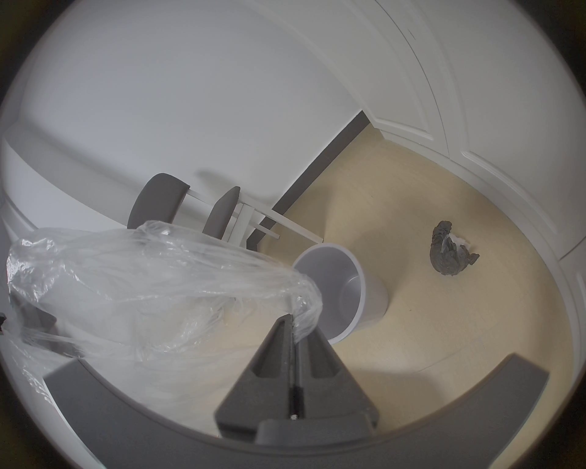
Please determine whether the spot at pixel 426,154 is closer to the camera than the spot at pixel 286,210. Answer: yes
Where along the depth axis is the spot at pixel 424,169, counting from the camera? Answer: 0.438 meters
Which is closer to the camera if you compare the spot at pixel 356,244 and the spot at pixel 307,269? Answer: the spot at pixel 307,269
